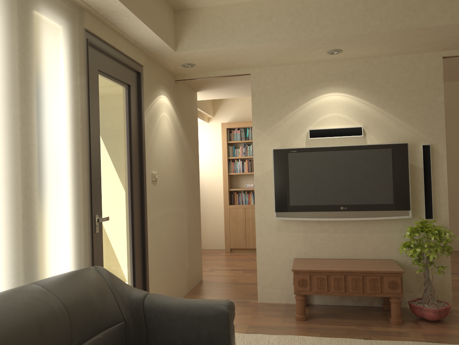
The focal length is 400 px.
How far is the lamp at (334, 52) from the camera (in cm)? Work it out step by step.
Endpoints: (326, 52), (342, 51)
Physical size ≈ 15.3 cm
Size in pixels = √((342 − 326)² + (52 − 51)²) = 16 px
Depth = focal length × physical size ÷ size in pixels = 400 × 15.3 ÷ 16 = 382.5 cm
